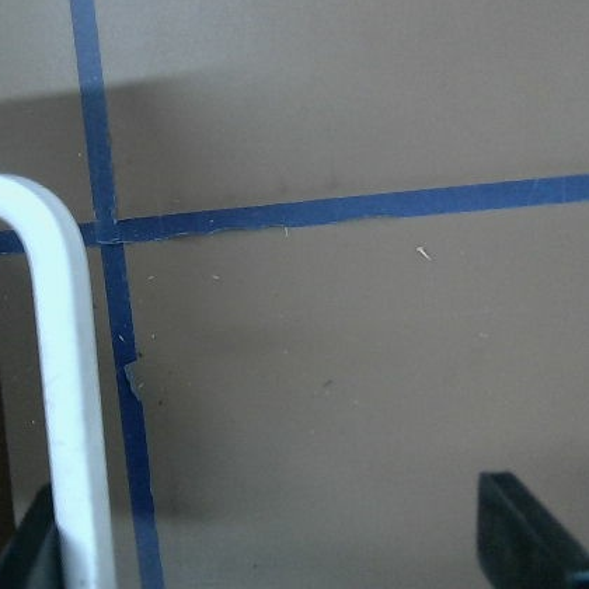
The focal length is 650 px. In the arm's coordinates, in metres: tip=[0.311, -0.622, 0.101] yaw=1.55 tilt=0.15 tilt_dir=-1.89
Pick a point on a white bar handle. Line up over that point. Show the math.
White bar handle: pixel (72, 379)
Going straight down, the gripper lands at: (295, 385)
Offset right in the image ≈ -0.035 m
Offset up in the image ≈ 0.037 m
Image right, in the arm's axes = (cos(yaw), sin(yaw)) = (cos(1.55), sin(1.55)) = (0.021, 1.000)
Image up, in the arm's axes = (-sin(yaw), cos(yaw)) = (-1.000, 0.021)
Move = offset right × image right + offset up × image up = -0.035 × (0.021, 1.000) + 0.037 × (-1.000, 0.021) = (-0.038, -0.034) m
Target = tip + move = (0.311, -0.622) + (-0.038, -0.034) = (0.273, -0.656) m
Distance to move = √((-0.038)² + (-0.034)²) = 0.051 m
Lined up already (within 0.02 m)? 0.051 ≥ 0.02, so no
